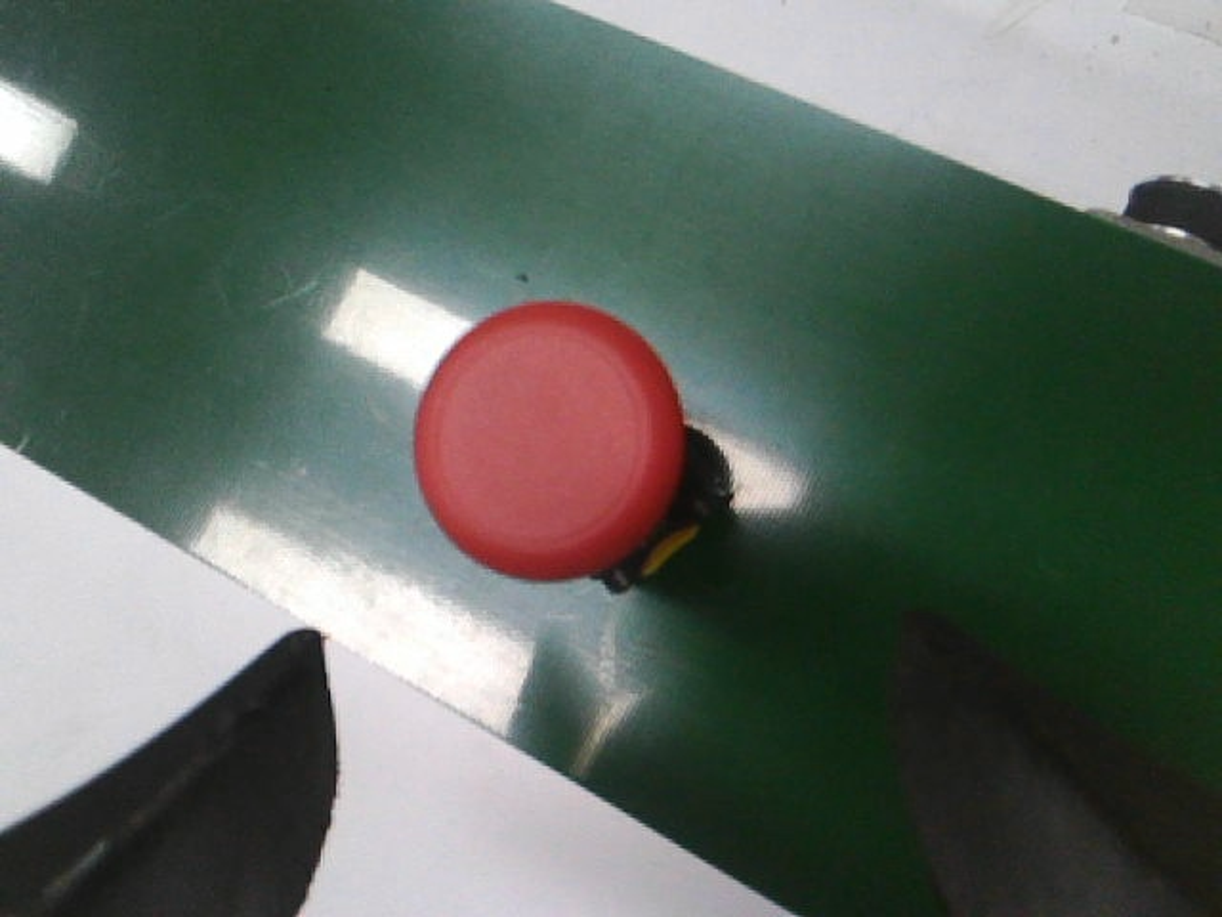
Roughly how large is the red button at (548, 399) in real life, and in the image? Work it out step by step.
Real size ≈ 3.3 cm
Endpoints: (548, 302), (548, 579)
Size in the image = 579 - 302 = 277 px
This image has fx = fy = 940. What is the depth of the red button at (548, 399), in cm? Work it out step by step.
Depth = focal length × real size / size in the image = 940 × 3.3 / 277 = 11.2 cm
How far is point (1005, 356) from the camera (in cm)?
18.6
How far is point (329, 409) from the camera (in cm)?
20.9
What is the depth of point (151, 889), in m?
0.07
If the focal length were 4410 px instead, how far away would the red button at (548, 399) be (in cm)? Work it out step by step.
Depth = focal length × real size / size in the image = 4410 × 3.3 / 277 = 52.5 cm
